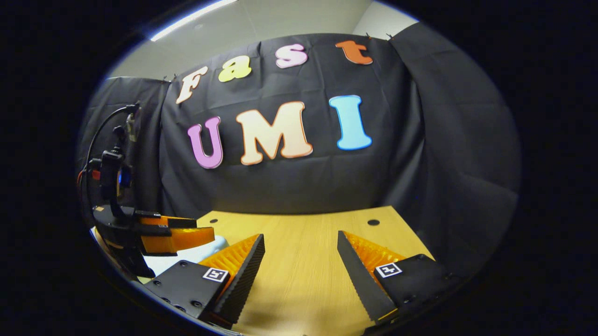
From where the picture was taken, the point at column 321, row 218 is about 27.9 inches away.
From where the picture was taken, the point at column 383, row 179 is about 28.6 inches away.
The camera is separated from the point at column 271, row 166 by 30.2 inches.
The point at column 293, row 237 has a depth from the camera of 22.4 inches.
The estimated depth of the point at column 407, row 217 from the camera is 29.6 inches.
